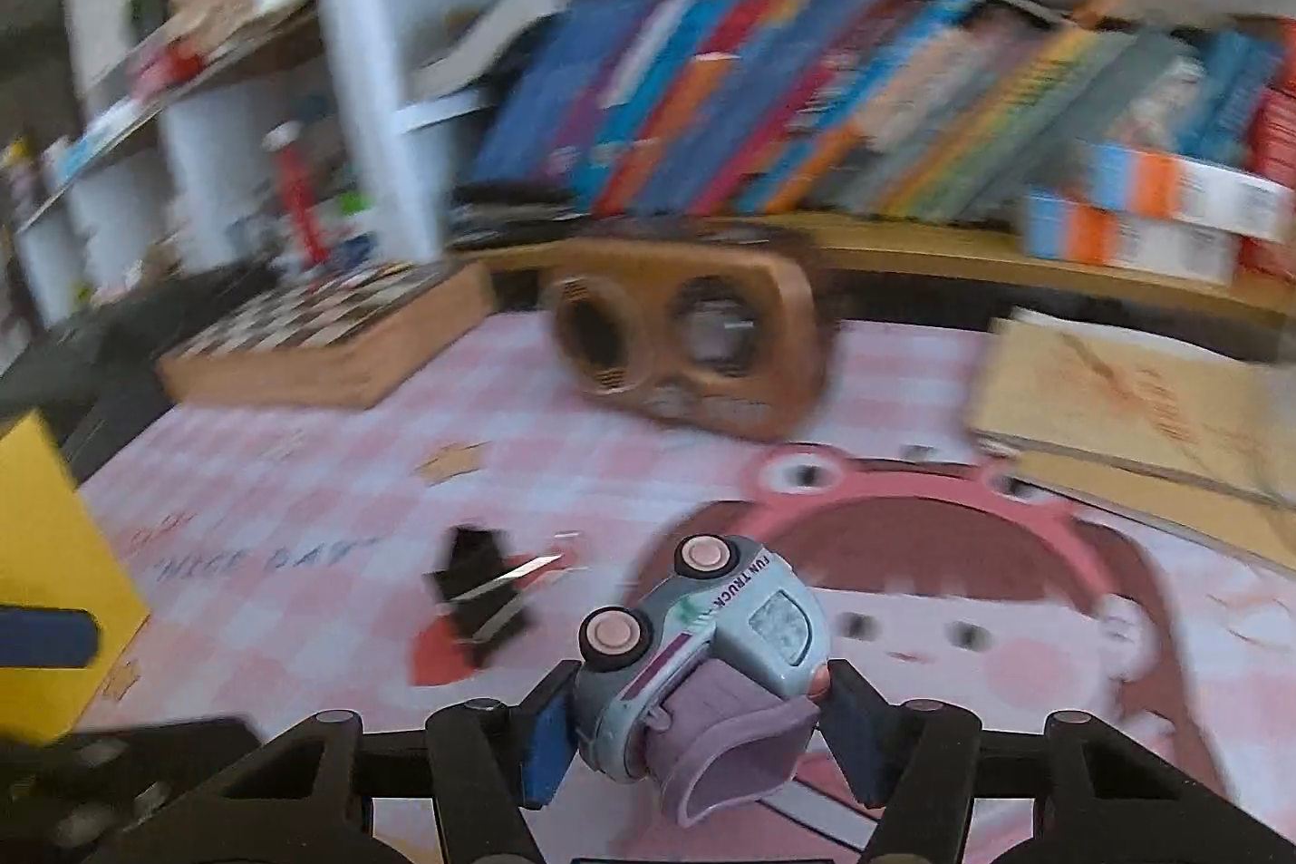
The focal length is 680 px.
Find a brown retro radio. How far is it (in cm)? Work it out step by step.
Pixel: (677, 322)
Edge pixels: (667, 420), (707, 222)
Size in the image = sqrt((707 - 667)^2 + (420 - 222)^2) = 202 px
True size: about 8.8 cm
Distance = focal length * true size / size in the image = 680 * 8.8 / 202 = 29.6 cm
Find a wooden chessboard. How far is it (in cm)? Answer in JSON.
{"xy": [334, 343], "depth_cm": 34.9}
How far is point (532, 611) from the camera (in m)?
0.229
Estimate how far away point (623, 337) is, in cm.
28.9
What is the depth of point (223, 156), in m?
0.591
